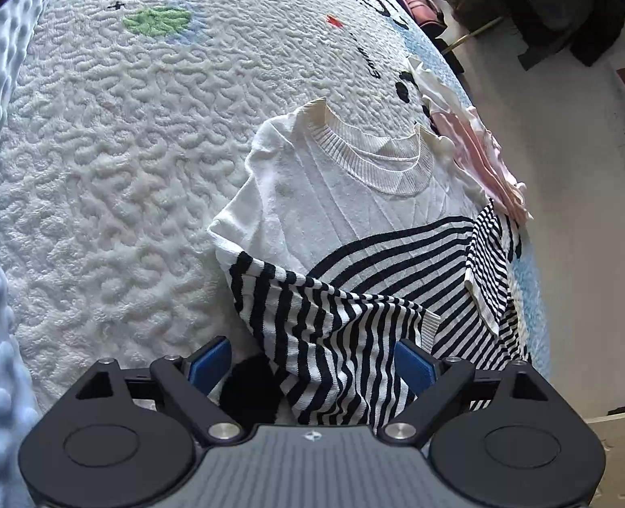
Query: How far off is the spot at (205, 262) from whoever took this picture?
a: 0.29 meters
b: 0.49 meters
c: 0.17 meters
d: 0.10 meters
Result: c: 0.17 meters
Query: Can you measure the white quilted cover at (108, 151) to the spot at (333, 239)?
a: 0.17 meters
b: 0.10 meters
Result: a: 0.17 meters
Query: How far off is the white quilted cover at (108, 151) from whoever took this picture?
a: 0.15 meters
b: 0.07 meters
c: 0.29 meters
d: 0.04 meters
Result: a: 0.15 meters
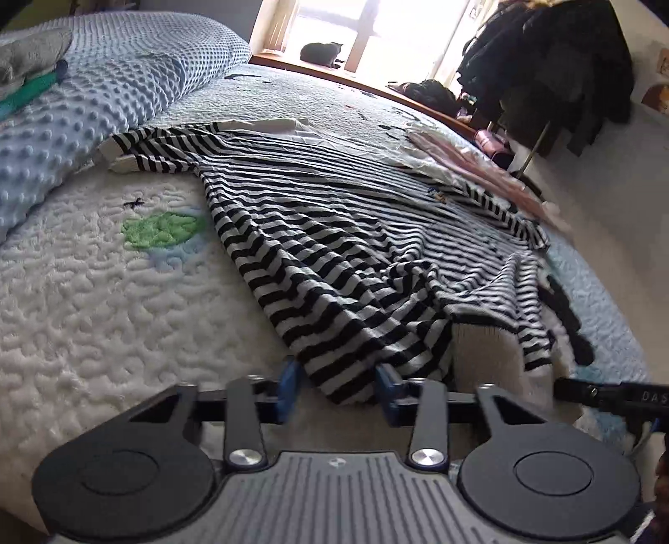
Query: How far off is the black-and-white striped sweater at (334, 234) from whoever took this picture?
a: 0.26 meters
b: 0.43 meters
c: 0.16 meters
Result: a: 0.26 meters
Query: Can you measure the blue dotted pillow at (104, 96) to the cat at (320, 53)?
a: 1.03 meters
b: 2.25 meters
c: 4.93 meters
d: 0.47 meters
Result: b: 2.25 meters
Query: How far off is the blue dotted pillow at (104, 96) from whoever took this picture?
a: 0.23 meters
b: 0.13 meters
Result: a: 0.23 meters
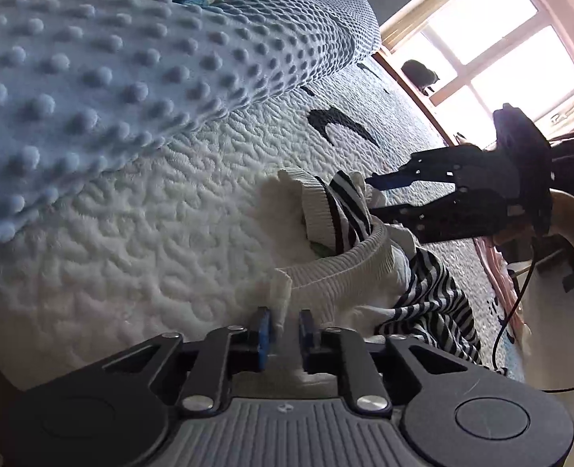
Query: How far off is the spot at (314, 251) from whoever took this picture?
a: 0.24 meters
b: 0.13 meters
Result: a: 0.24 meters
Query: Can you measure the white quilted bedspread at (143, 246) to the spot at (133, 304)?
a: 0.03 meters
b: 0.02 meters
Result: a: 0.03 meters
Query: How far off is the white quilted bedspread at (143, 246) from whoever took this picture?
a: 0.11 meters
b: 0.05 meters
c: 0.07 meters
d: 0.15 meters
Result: d: 0.15 meters
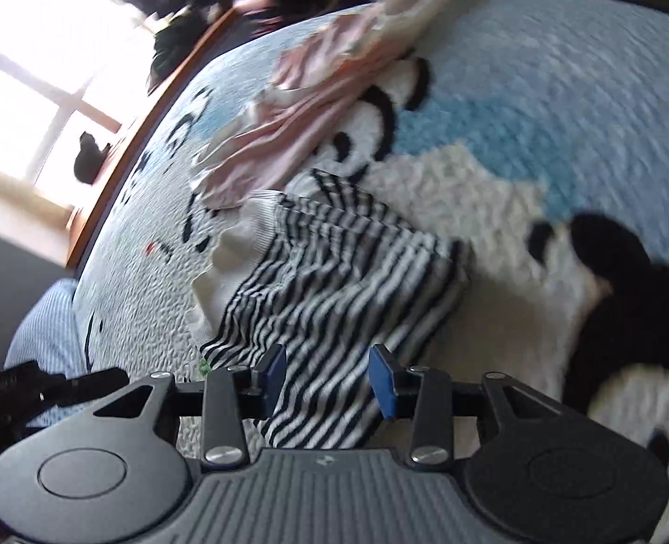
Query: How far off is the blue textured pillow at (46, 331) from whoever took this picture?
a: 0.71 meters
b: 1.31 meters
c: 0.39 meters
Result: a: 0.71 meters
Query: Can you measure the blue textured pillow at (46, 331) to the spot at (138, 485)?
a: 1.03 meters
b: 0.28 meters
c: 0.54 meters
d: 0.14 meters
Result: a: 1.03 meters
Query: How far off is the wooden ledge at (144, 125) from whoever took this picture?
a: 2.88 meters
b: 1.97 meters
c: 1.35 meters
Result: c: 1.35 meters
